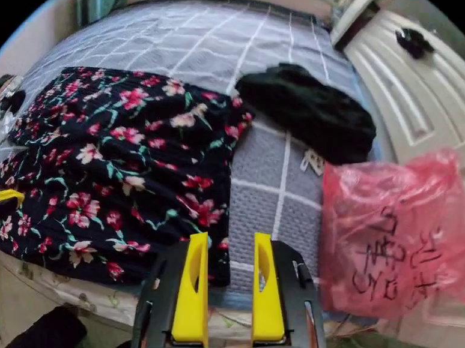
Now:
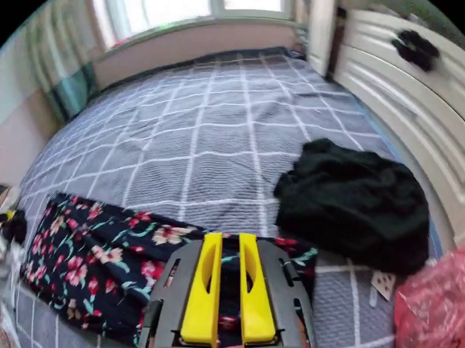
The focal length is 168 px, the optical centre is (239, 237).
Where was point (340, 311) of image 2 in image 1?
[271, 158]
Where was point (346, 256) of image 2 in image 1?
[287, 128]
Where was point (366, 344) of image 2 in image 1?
[291, 194]
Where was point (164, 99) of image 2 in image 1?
[185, 17]
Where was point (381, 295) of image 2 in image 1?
[313, 168]
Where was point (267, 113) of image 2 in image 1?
[266, 44]
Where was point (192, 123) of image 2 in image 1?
[201, 34]
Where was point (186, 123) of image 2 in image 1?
[196, 33]
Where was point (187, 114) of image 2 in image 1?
[200, 29]
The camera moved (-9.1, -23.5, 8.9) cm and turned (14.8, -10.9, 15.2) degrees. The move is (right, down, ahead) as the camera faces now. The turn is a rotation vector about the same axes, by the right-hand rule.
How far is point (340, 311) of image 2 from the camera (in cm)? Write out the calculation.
Same point in image 1: (271, 158)
Lens distortion: too large to triangulate
Depth by eye ≈ 26.1 cm
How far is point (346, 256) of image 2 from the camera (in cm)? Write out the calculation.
Same point in image 1: (287, 128)
Lens distortion: too large to triangulate
Depth by eye ≈ 28.7 cm
